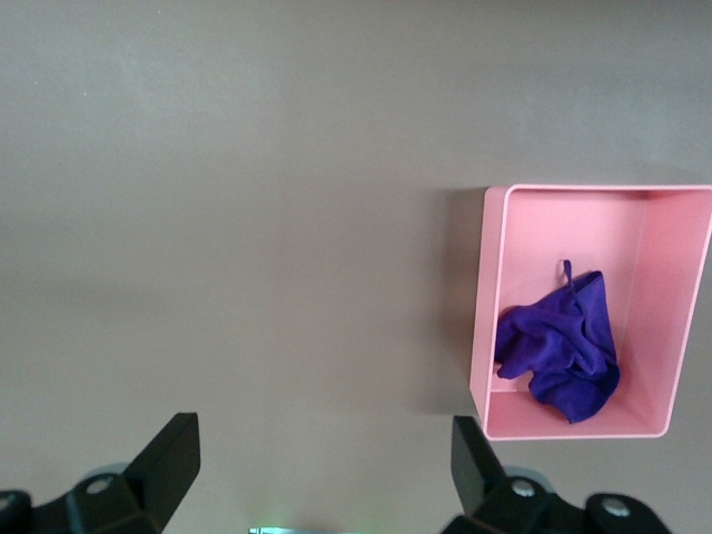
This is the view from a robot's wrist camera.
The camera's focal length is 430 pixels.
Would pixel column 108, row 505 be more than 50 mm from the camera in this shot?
yep

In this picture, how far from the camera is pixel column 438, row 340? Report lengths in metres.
around 0.618 m

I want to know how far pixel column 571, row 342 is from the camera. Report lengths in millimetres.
around 583 mm

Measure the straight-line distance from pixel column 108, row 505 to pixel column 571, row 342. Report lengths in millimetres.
around 597 mm

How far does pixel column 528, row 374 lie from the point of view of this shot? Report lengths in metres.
around 0.631 m

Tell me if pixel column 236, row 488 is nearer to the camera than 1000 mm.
yep

